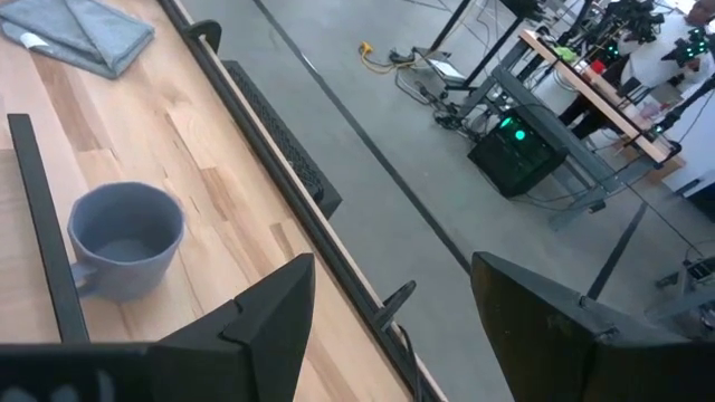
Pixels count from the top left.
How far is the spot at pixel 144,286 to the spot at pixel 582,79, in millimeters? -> ~2687 mm.
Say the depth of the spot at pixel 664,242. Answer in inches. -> ~140.0 in.
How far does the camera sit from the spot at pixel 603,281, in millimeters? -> ~2585 mm.
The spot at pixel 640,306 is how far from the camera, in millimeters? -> ~2613 mm.
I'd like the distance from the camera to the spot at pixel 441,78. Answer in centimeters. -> ~316.5 cm.
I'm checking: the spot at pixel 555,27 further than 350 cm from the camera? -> No.
